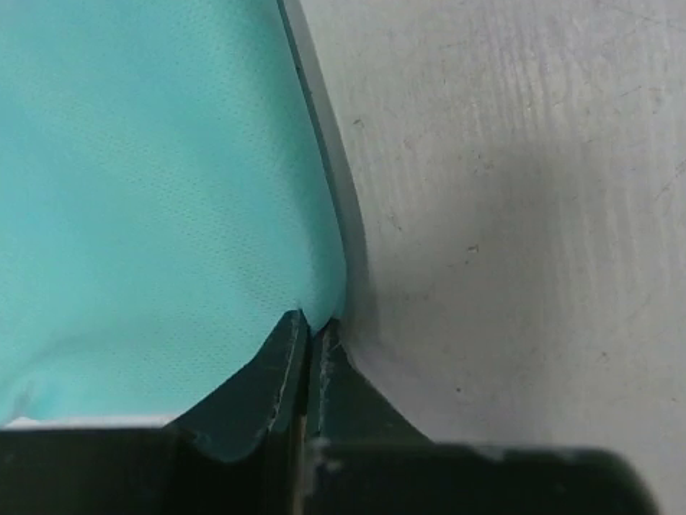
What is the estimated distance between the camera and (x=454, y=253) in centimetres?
13.3

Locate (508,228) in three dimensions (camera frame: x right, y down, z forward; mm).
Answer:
(36, -6, 126)

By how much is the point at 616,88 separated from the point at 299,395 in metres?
0.08

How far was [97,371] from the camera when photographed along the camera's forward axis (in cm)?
19.2

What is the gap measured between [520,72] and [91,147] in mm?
120

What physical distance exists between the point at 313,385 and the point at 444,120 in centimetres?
6.6

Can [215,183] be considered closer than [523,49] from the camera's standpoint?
No

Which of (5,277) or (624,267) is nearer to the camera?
(624,267)

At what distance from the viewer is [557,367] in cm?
13.0

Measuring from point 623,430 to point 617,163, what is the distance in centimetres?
6.0

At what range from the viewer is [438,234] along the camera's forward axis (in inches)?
5.25

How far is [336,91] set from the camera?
0.14 m

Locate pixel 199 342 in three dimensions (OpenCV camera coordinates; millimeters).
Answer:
(-43, 26, 169)

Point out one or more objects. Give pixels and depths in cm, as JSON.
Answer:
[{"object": "teal cloth", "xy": [91, 172], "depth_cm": 16.7}]

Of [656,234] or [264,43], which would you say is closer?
[656,234]

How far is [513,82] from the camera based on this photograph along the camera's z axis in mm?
117

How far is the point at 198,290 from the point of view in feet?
0.54

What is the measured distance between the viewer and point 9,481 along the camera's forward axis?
0.102ft
